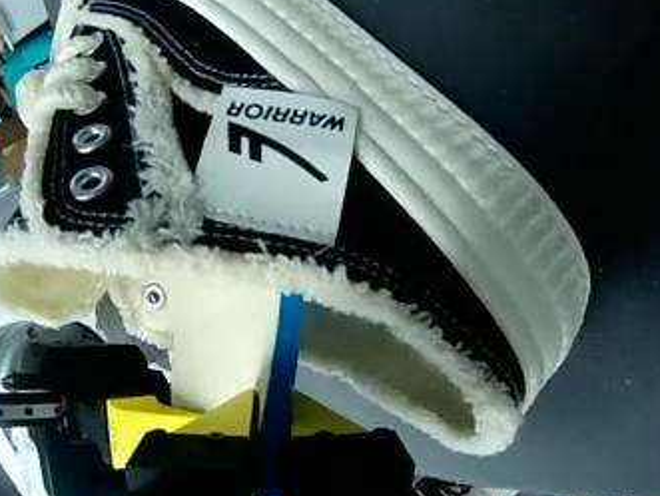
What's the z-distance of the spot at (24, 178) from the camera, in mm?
85 mm.
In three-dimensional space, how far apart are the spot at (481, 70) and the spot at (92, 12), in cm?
13.2 cm.
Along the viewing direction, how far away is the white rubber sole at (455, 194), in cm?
9.4 cm.
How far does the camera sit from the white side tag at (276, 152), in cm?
9.3 cm.
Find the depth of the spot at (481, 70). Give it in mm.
93 mm.
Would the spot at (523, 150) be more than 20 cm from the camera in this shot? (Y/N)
N.
